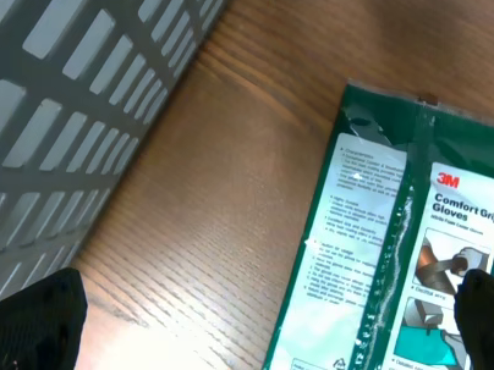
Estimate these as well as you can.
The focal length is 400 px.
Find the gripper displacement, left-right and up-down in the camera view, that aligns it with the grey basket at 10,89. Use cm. Left 7.4 cm, then up 3.8 cm.
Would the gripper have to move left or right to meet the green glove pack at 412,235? Right.
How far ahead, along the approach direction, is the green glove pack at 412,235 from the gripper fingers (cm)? 14.9 cm.
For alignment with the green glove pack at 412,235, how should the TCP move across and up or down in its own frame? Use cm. Right 9.9 cm, then down 10.0 cm.
